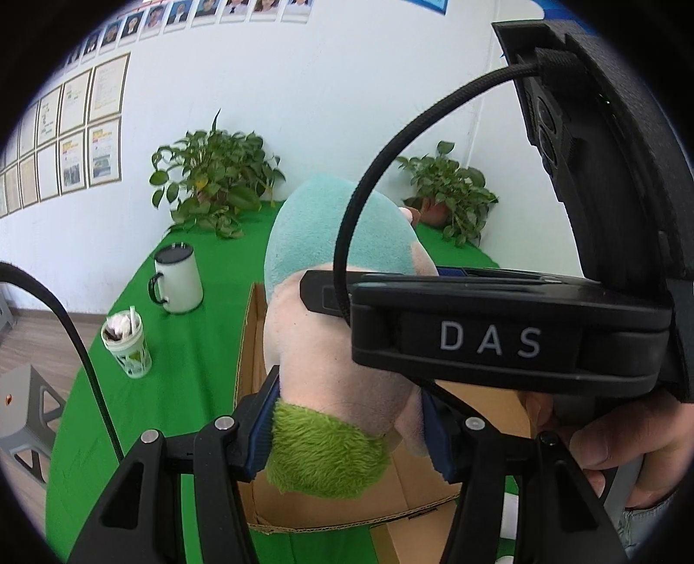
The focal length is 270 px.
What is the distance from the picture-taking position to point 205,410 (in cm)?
29.6

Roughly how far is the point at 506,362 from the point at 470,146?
56.53 inches

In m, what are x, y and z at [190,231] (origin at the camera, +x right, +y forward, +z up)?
(-0.502, 0.719, 0.218)

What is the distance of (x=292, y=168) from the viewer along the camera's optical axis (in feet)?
3.380

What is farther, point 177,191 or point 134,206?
point 134,206

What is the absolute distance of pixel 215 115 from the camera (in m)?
0.794

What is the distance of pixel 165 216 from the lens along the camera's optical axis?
97.6 centimetres

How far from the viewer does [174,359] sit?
1.146ft

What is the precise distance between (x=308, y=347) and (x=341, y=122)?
1145 mm

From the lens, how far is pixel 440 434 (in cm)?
7.7

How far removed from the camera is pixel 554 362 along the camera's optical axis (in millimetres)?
41

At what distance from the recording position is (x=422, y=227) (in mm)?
1122

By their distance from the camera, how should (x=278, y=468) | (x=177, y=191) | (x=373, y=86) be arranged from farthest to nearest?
(x=373, y=86)
(x=177, y=191)
(x=278, y=468)

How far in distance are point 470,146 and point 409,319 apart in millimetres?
1428

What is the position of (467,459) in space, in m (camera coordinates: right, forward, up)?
(0.036, 0.064, -0.048)

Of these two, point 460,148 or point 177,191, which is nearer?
point 177,191
